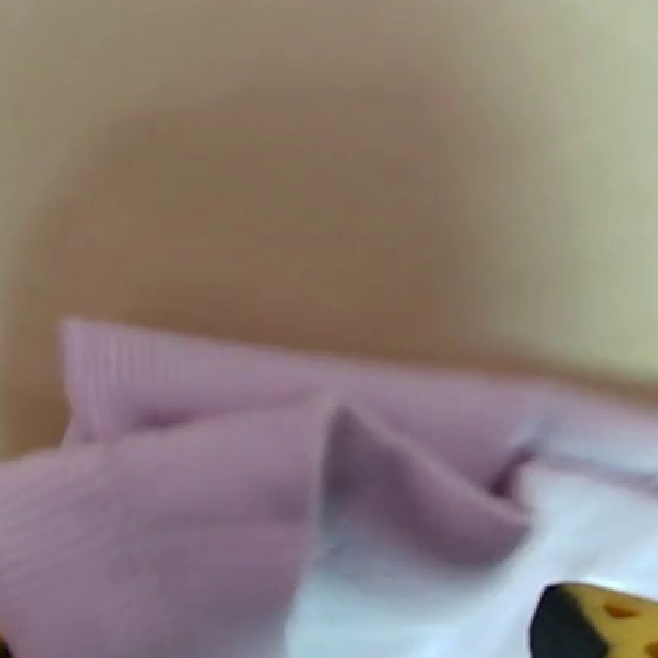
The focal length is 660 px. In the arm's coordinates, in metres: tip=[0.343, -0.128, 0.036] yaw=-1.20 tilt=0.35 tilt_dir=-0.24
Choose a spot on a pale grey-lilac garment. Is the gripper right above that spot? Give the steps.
Pale grey-lilac garment: at (273, 555)
Spot straight below the gripper: (274, 526)
Gap right in the picture ≈ -0.008 m
Gap up in the picture ≈ 0.019 m, after correcting for the viewing angle (in raw pixels, the point is below the landing spot)
Picture right, in the arm's axes = (cos(yaw), sin(yaw)) = (cos(-1.20), sin(-1.20)) = (0.362, -0.932)
Picture up, in the arm's axes = (-sin(yaw), cos(yaw)) = (0.932, 0.362)
Move = gap right × picture right + gap up × picture up = -0.008 × (0.362, -0.932) + 0.019 × (0.932, 0.362) = (0.015, 0.014) m
Goal = tip + move = (0.343, -0.128) + (0.015, 0.014) = (0.358, -0.114) m
Distance to move = √(0.015² + 0.014²) = 0.021 m
Lined up (within 0.02 m)? 0.021 ≥ 0.02, so no
